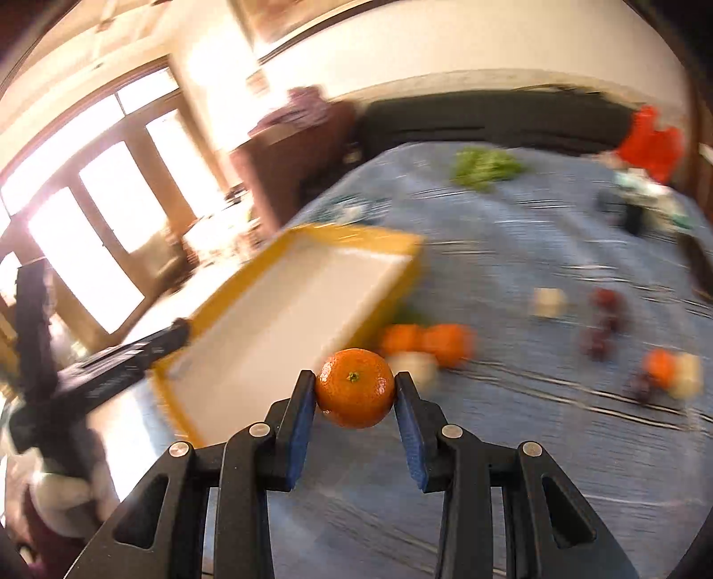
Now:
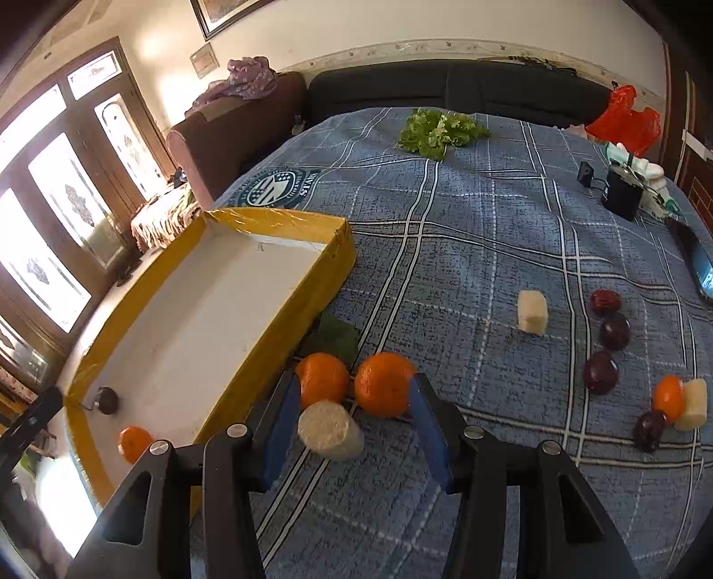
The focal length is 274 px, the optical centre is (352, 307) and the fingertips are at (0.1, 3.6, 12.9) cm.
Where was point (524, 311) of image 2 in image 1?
[542, 301]
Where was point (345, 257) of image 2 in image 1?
[416, 265]
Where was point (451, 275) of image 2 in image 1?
[491, 279]
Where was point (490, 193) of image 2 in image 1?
[524, 220]
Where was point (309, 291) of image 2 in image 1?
[390, 289]
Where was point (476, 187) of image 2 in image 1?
[513, 215]
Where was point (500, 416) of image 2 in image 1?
[525, 371]
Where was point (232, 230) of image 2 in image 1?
[317, 243]
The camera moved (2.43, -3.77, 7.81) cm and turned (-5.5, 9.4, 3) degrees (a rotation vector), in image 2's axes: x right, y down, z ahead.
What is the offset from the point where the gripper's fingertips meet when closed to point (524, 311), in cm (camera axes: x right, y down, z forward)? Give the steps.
In image 1: (542, 301)
Lens distortion: too large to triangulate
Estimated depth ≈ 15.6 cm
Right of the camera ≈ 11.4 cm
Down from the camera ≈ 0.2 cm
Offset = (right, down, depth) - fingertips = (11.4, 0.2, 15.6) - (0.1, 3.6, 12.9) = (11.3, -3.4, 2.7) cm
Would the fingertips close on that exact spot? no
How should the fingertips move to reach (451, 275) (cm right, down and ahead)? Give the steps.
In image 1: (491, 279)
Lens distortion: too large to triangulate
Estimated depth ≈ 20.7 cm
Right of the camera ≈ 7.9 cm
Down from the camera ≈ -2.5 cm
Offset = (right, down, depth) - fingertips = (7.9, -2.5, 20.7) - (0.1, 3.6, 12.9) = (7.8, -6.1, 7.8) cm
Would the fingertips close on that exact spot? no
